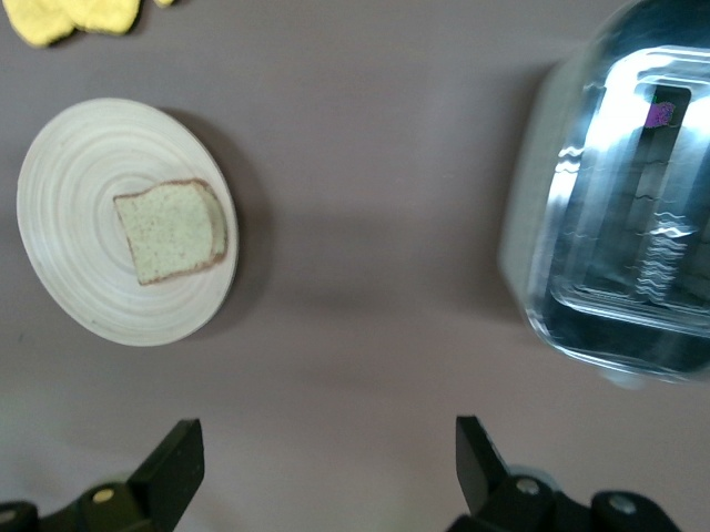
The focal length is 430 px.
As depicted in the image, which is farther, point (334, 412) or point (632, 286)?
point (334, 412)

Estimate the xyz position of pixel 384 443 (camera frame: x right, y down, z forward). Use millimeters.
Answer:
(36, 234, 567)

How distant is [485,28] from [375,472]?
0.55 metres

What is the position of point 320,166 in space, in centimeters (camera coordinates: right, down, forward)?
(-4.4, -11.8, 50.0)

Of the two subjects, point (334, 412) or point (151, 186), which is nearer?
point (151, 186)

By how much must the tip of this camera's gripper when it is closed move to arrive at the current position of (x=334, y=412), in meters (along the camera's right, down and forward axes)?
(-0.020, 0.134, 0.407)

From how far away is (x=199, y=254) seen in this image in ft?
1.66

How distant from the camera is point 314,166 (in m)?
0.50

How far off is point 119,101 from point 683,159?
21.22 inches

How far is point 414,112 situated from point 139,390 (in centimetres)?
54.5

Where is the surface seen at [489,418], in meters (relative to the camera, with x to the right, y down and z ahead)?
(0.163, 0.186, 0.528)

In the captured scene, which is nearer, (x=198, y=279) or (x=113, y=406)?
(x=198, y=279)

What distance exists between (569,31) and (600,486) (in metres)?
0.52

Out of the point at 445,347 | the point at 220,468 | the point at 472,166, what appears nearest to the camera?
the point at 472,166

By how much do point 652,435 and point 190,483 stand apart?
54.7 centimetres

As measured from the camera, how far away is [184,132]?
47.8 centimetres

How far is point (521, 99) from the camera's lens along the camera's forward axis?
43.9 cm

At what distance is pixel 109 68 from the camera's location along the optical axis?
1.714 feet

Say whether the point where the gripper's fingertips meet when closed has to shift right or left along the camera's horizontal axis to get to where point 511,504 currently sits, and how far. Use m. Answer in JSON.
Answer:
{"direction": "right", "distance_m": 0.046}

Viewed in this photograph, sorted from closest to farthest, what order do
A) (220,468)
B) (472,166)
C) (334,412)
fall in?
1. (472,166)
2. (334,412)
3. (220,468)

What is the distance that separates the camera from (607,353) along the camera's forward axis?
30.6 cm

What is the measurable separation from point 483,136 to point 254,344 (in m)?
0.38

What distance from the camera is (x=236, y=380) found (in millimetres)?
591

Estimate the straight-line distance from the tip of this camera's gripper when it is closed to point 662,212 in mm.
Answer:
268

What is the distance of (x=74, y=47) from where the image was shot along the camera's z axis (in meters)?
0.52

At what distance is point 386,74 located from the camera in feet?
1.51

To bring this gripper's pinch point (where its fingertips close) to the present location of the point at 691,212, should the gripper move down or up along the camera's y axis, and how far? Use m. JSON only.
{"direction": "up", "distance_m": 0.097}
